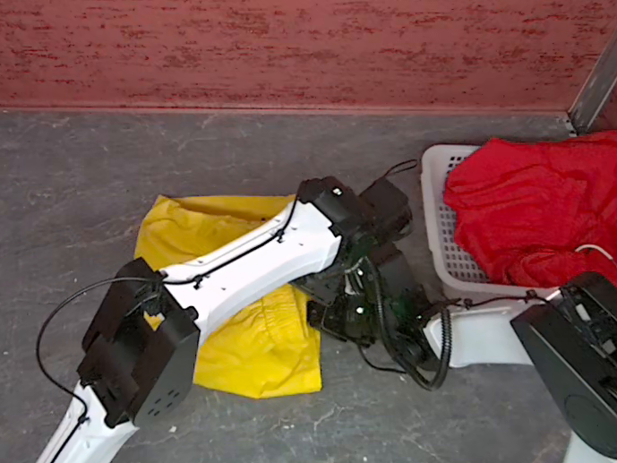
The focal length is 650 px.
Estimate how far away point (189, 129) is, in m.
1.22
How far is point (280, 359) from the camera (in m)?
0.92
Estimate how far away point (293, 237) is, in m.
0.62
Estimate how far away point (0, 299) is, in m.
0.98
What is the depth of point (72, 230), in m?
1.07
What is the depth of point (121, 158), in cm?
117.1
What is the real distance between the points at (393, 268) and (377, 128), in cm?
50.2
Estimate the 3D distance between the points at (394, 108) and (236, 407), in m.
0.67
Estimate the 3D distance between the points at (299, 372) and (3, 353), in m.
0.42
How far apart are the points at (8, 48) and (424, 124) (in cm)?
78.1
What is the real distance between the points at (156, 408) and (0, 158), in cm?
74.7
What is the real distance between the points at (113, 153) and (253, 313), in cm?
44.7
